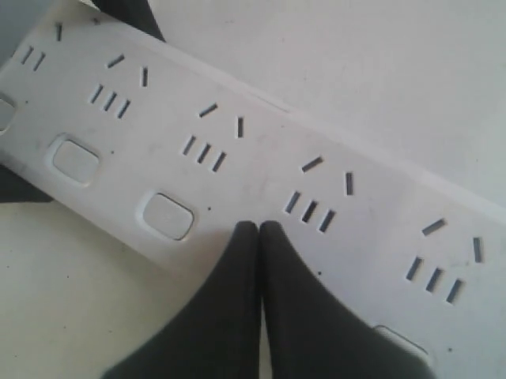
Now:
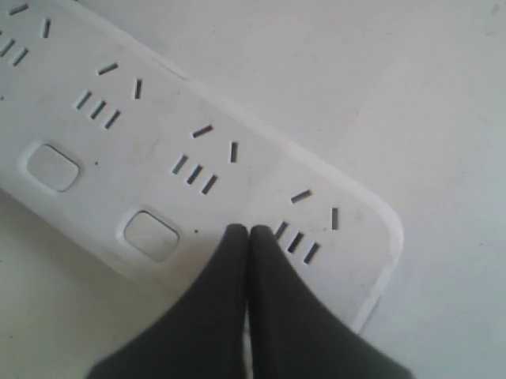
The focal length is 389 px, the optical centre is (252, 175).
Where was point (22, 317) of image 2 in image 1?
[70, 365]
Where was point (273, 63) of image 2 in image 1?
[363, 62]
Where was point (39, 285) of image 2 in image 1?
[88, 328]
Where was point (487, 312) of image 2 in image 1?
out of view
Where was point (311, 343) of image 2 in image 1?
on the gripper
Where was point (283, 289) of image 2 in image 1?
on the gripper
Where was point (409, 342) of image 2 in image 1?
out of view
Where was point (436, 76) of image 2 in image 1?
out of view
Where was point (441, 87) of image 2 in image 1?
out of view
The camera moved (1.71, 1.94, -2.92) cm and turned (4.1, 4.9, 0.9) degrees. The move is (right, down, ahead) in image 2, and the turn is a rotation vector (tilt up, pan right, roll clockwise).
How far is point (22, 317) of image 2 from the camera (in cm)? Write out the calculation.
In image 1: (70, 365)
Lens distortion: small
Corrected for the turn = (70, 365) rotated by (-4.1, -4.9, -0.9) degrees = (23, 414)
Shift in y = 414 − 317 = 97 px
Pixels from centre = 414 − 175 = 239 px
Depth = (focal length × move down − pixels from centre × move ahead) ÷ shift = (389 × 1.94 − 239 × (-2.92)) ÷ 97 = (754.66 − (-697.88)) ÷ 97 = 1452.54 ÷ 97 = 15.0 cm
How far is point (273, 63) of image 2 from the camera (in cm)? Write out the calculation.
In image 1: (363, 62)
Lens distortion: small
Corrected for the turn = (363, 62) rotated by (-4.1, -4.9, -0.9) degrees = (325, 92)
Shift in x = 325 − 273 = 52 px
Pixels from centre = 325 − 252 = 73 px
Depth = (focal length × move right − pixels from centre × move ahead) ÷ shift = (389 × 1.71 − 73 × (-2.92)) ÷ 52 = (665.19 − (-213.16)) ÷ 52 = 878.35 ÷ 52 = 16.9 cm
